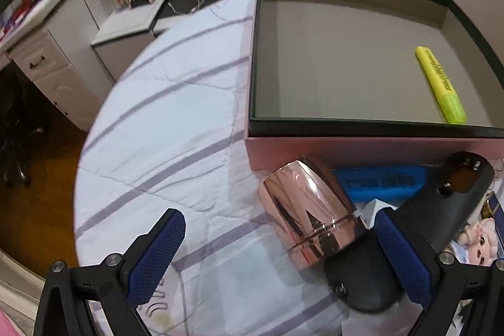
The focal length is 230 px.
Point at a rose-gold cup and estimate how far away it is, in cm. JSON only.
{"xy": [316, 221], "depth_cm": 10.8}
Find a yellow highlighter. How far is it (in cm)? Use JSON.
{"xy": [446, 96], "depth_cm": 17.6}
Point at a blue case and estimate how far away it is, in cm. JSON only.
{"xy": [390, 184], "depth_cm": 14.6}
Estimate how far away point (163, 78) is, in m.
0.19
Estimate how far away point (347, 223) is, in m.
0.11
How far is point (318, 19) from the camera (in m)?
0.23
